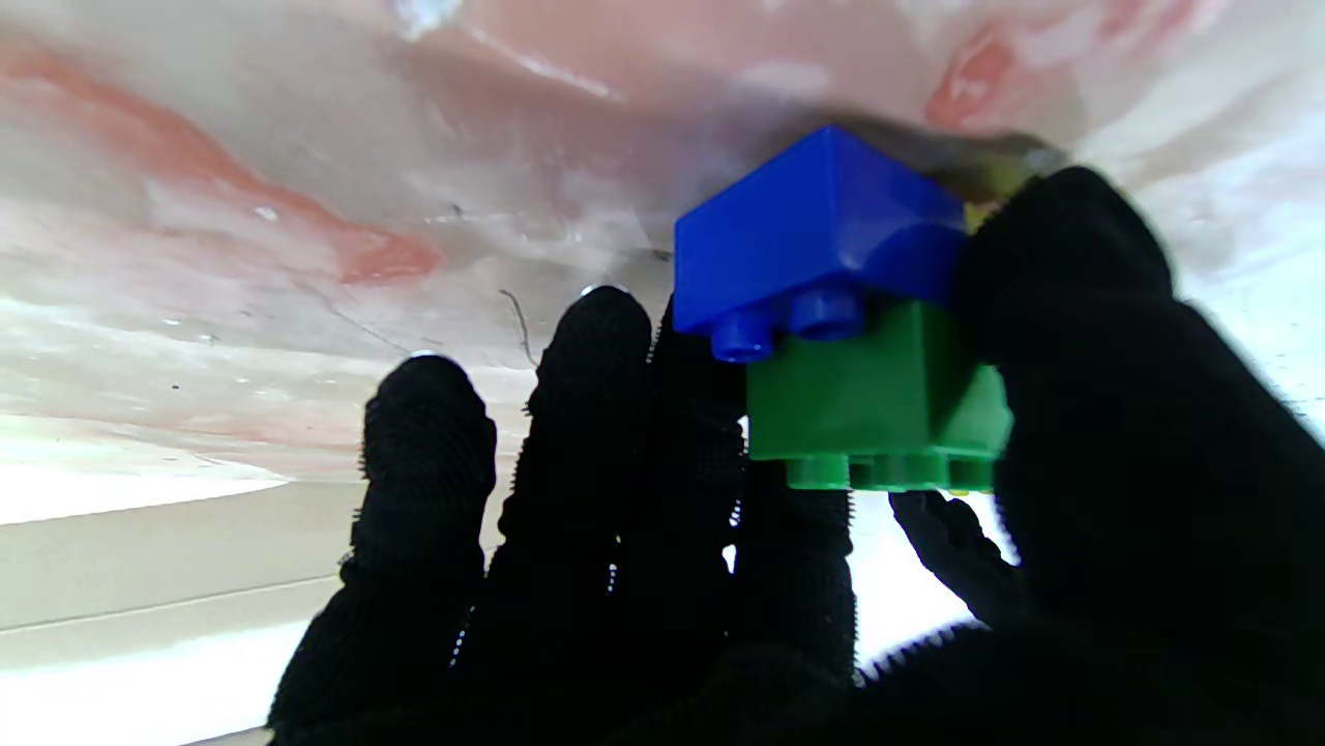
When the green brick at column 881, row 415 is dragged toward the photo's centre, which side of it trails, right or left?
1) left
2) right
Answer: 2) right
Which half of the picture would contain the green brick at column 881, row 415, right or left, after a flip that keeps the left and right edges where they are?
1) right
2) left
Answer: 1) right
